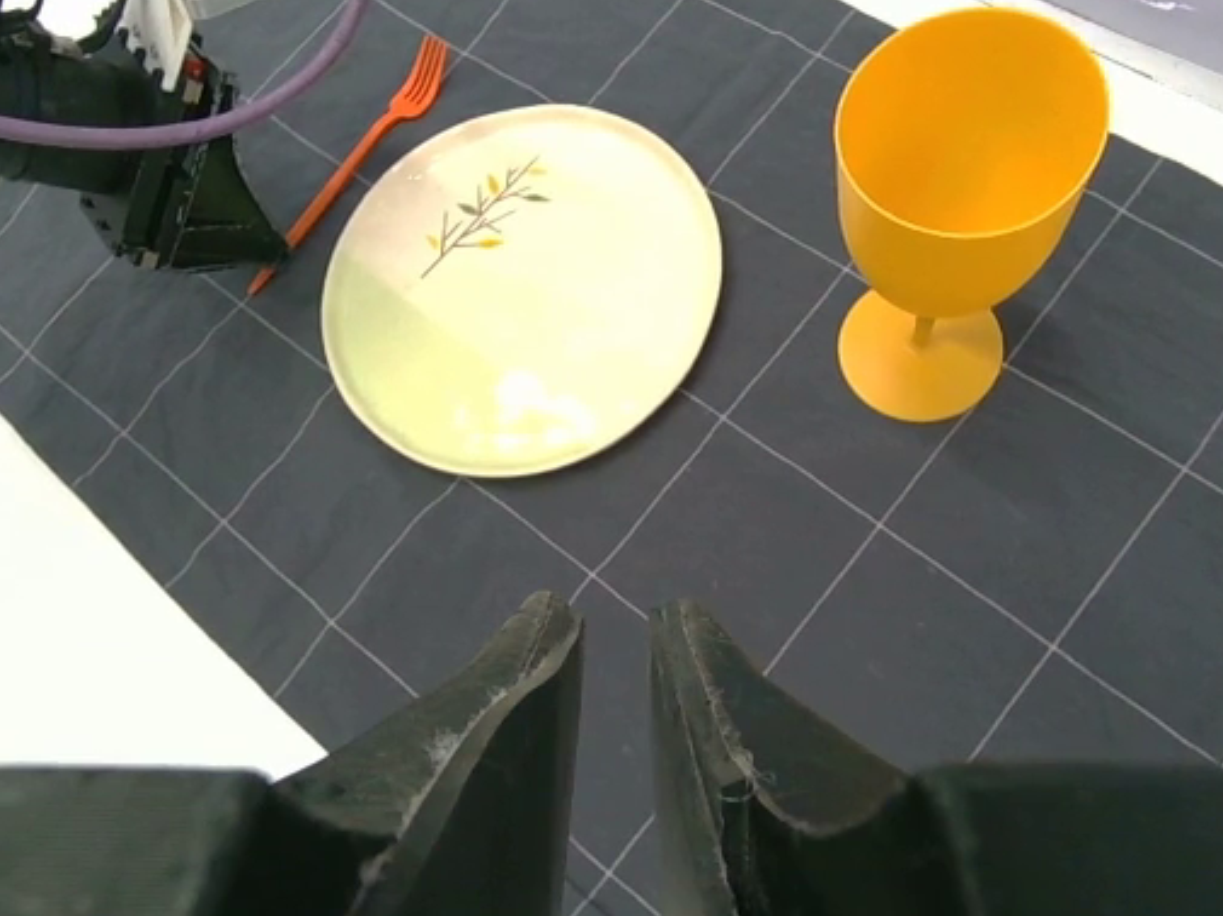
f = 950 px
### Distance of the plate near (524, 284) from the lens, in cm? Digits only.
48.9

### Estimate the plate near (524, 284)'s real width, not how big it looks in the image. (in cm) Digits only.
21.1

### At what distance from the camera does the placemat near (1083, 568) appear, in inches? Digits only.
15.8

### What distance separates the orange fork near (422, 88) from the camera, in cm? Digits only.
54.4

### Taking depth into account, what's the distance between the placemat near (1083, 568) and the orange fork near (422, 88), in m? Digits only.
0.433

